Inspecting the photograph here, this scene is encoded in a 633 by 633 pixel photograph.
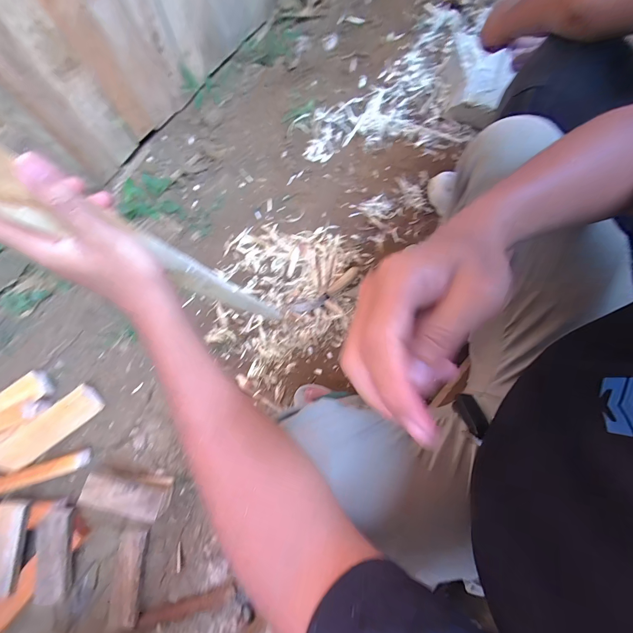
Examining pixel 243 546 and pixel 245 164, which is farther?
pixel 245 164

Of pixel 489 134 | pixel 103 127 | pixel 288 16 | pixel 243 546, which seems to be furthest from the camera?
pixel 288 16

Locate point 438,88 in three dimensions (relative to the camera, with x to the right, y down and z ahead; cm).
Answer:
(33.6, -63.1, 81.9)

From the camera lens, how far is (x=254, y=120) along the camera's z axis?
3.073 feet

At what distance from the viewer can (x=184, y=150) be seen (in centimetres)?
94.8

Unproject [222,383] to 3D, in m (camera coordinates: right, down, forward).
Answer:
(-0.083, 0.059, 0.261)

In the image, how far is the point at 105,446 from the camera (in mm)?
729

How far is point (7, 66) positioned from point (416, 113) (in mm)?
929

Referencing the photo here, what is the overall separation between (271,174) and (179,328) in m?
0.775

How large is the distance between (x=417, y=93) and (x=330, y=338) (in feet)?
2.426

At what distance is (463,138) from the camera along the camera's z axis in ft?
2.617

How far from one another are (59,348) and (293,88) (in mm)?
1093

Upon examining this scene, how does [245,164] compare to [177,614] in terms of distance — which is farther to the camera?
[245,164]

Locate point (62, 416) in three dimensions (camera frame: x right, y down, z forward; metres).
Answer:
(-0.605, 0.240, 0.707)

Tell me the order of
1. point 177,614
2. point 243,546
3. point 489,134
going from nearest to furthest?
point 243,546 → point 489,134 → point 177,614

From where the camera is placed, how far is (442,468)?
1.233 ft

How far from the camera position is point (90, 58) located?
699 millimetres

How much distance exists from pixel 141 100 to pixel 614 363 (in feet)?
3.974

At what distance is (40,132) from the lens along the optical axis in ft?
2.084

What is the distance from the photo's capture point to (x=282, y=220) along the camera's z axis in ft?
2.655

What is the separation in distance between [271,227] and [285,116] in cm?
37.9

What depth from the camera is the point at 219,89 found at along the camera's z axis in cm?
98.4

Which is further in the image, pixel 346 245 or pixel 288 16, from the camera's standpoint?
pixel 288 16
